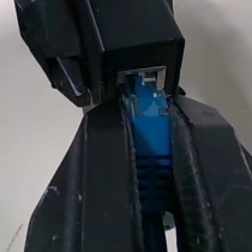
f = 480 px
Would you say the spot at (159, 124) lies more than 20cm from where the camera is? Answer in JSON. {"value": false}
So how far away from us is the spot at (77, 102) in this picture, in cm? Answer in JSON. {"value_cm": 12.6}
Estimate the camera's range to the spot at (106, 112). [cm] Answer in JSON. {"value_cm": 8.4}
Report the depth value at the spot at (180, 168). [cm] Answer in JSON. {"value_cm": 7.7}
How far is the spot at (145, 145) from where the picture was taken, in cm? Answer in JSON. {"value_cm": 8.5}
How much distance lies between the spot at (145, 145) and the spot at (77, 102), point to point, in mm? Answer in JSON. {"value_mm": 45}
